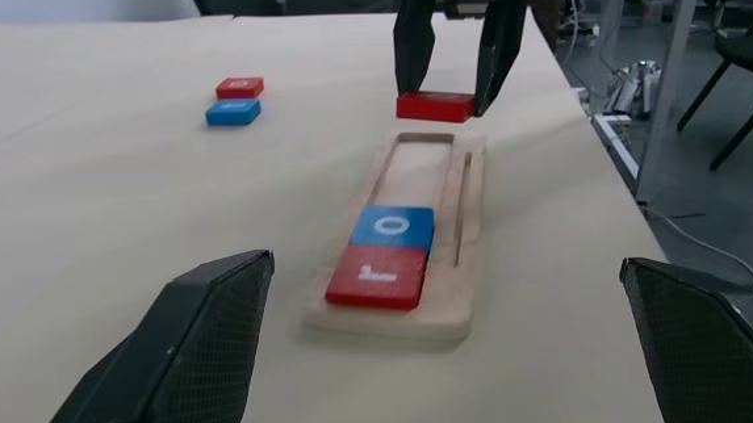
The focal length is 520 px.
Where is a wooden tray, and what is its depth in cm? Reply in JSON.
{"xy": [427, 170], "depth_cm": 26.8}
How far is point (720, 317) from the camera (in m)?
0.070
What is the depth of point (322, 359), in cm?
16.2
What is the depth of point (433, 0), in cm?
26.0
